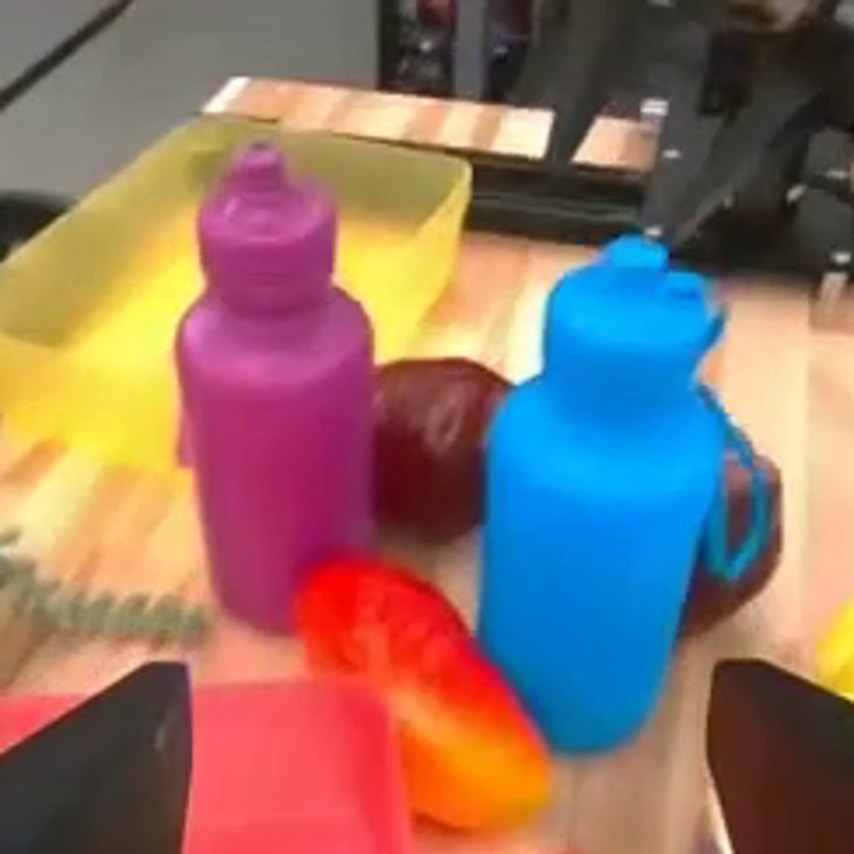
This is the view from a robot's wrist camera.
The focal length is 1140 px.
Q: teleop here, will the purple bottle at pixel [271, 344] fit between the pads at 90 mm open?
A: Yes
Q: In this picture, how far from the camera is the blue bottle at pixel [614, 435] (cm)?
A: I'd say 34.2 cm.
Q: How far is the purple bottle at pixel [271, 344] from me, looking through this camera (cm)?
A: I'd say 38.8 cm.
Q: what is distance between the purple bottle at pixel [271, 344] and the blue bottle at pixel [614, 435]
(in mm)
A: Looks like 121 mm.
